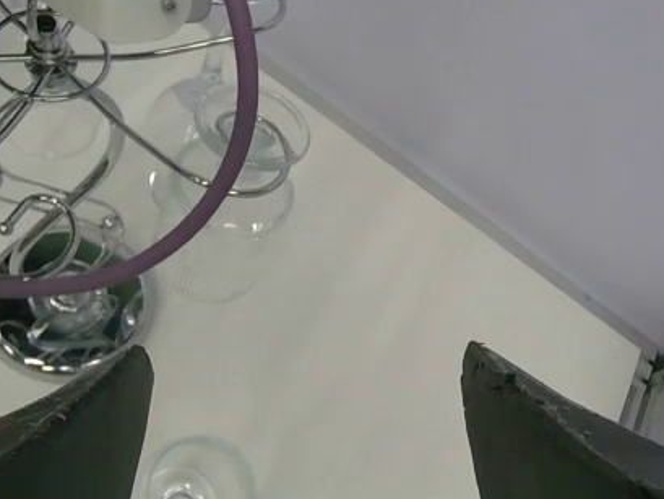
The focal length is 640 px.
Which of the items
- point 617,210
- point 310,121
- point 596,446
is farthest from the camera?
point 310,121

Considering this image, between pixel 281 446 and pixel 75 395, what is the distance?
0.49 metres

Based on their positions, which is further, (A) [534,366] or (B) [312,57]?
(B) [312,57]

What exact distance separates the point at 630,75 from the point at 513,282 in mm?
263

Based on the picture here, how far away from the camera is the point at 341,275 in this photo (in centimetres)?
67.8

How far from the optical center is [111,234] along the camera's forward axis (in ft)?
2.01

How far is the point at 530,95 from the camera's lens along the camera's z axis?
650mm

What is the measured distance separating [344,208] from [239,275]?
0.15 meters

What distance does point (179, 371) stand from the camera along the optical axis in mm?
576

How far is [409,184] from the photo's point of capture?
76.6cm

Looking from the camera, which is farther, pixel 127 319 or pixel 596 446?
pixel 127 319

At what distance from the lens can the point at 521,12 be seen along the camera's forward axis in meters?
0.59

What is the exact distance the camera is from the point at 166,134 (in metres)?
0.69

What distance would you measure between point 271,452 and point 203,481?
66 millimetres

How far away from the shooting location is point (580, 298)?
30.42 inches

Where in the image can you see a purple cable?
[245, 86]

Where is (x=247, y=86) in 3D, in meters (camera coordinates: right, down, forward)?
(-0.027, -0.052, 0.205)

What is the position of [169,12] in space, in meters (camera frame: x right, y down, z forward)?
(-0.060, -0.087, 0.236)
